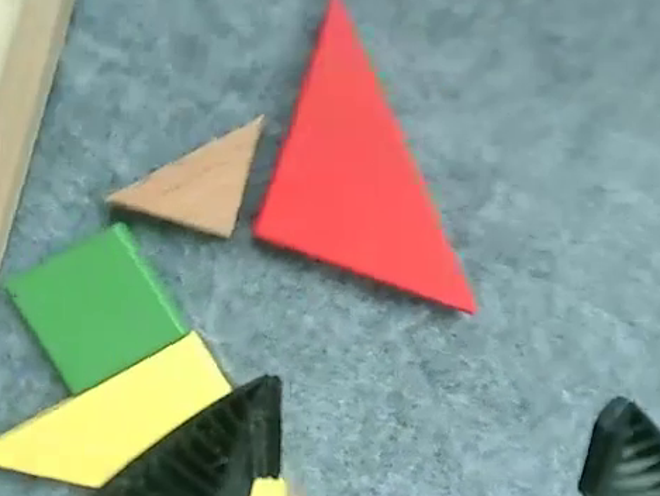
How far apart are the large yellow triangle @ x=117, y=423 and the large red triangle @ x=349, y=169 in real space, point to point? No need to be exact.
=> Close to 9 cm.
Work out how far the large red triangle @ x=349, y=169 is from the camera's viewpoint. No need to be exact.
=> Around 17 cm.
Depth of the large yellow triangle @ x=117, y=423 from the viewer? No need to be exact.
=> Its depth is about 17 cm.
